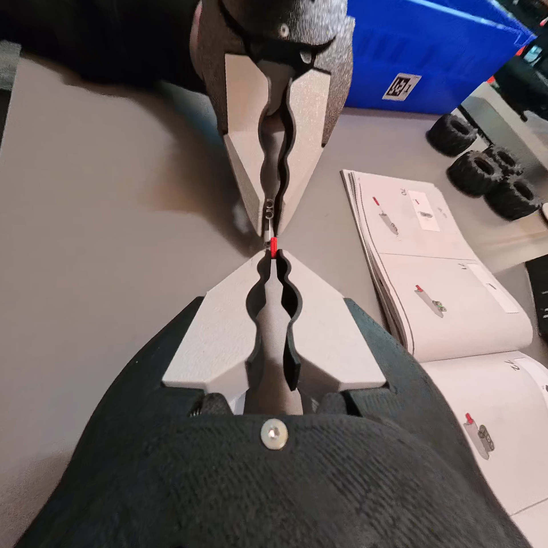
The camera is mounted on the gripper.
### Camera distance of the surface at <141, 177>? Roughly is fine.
about 7 inches

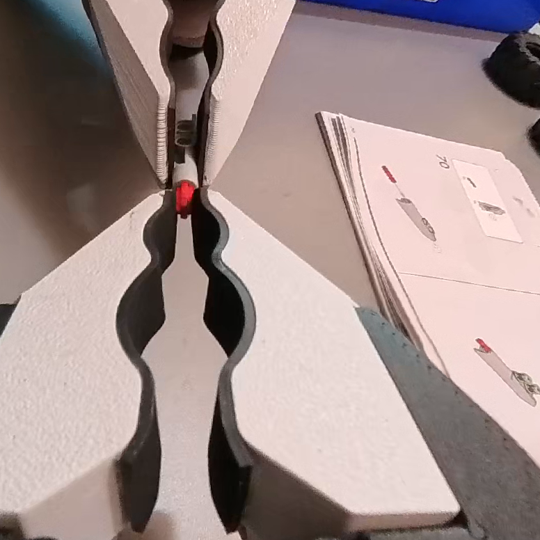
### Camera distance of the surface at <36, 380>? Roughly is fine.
about 3 inches

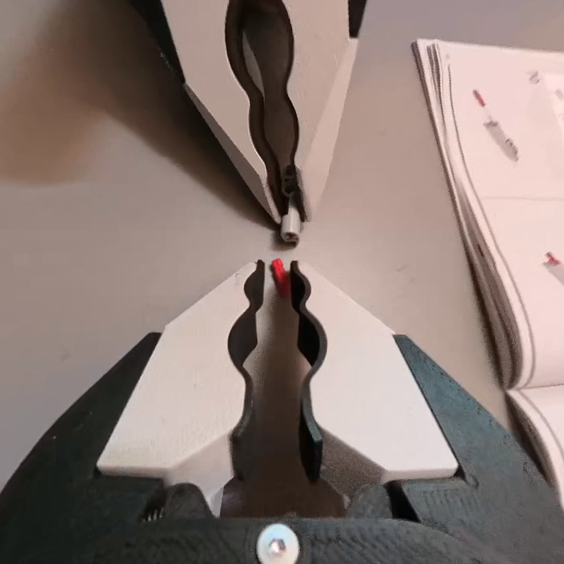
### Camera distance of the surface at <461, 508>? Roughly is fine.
about 2 inches

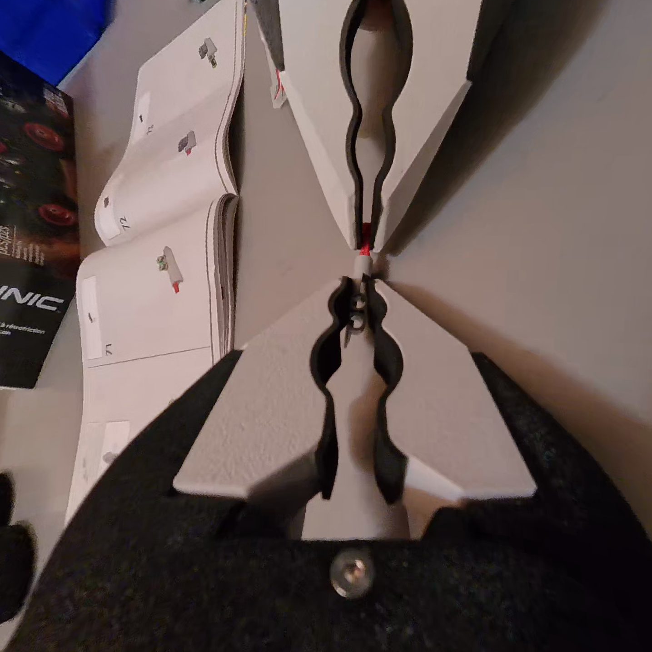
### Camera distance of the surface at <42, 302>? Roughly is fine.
about 12 inches

